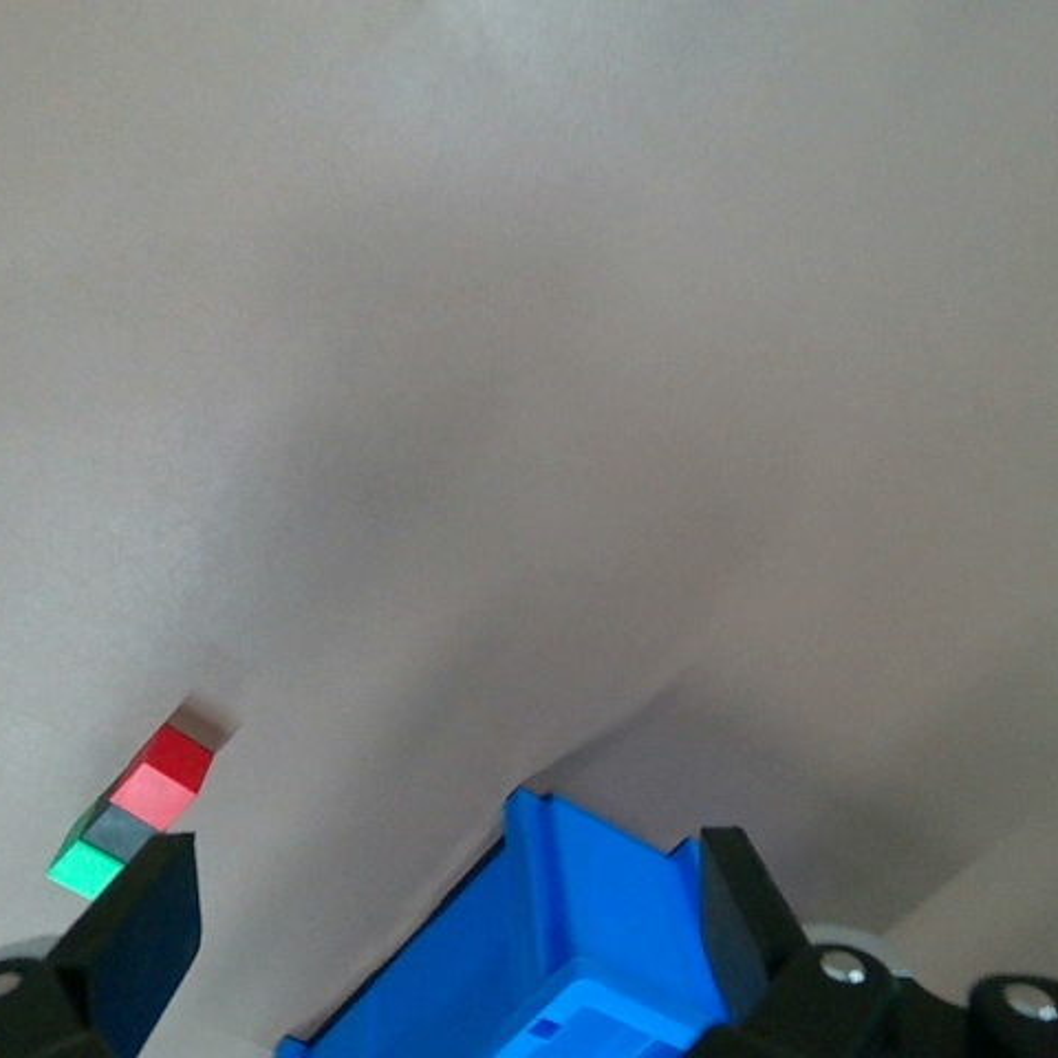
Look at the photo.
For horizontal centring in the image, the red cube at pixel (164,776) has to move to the right.
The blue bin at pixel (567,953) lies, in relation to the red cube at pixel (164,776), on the right side of it in the image.
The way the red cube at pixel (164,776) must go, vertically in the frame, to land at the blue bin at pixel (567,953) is down.
